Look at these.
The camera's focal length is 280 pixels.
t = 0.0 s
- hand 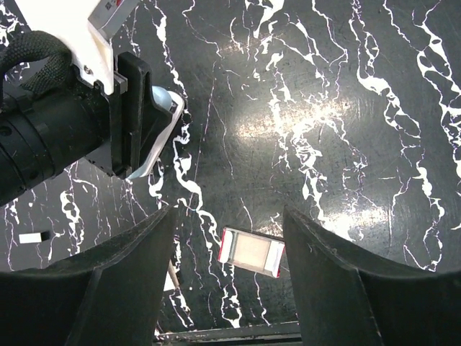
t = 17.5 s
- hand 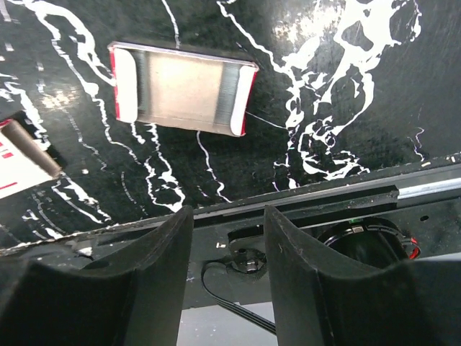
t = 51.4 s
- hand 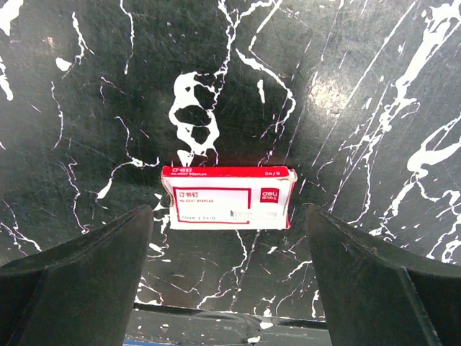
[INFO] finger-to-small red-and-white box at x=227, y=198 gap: 1.0cm.
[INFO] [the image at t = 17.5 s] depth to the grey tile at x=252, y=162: 18.2cm.
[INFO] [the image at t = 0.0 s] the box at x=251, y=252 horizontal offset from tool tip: Right 2.5cm.
